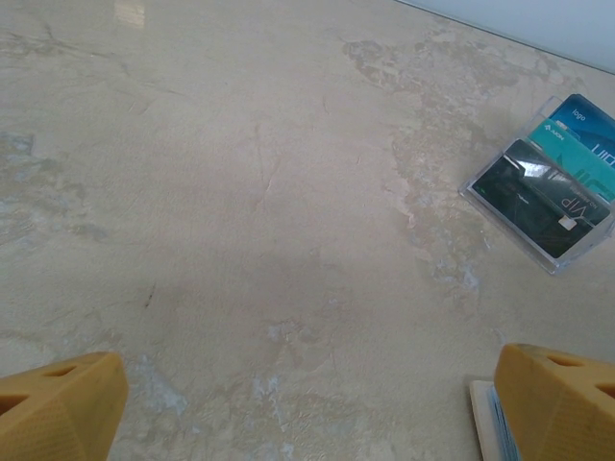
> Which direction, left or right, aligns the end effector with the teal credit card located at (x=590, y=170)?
The teal credit card located at (x=590, y=170)? right.
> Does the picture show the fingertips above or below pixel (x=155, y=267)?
In the picture, the fingertips are below pixel (x=155, y=267).
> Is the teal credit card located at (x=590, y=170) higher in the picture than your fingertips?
Yes.
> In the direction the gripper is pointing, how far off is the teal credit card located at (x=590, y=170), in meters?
The teal credit card located at (x=590, y=170): 0.235 meters.
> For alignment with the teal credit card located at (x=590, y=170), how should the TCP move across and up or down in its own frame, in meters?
It's 0.239 meters right and 0.022 meters down in the gripper's frame.
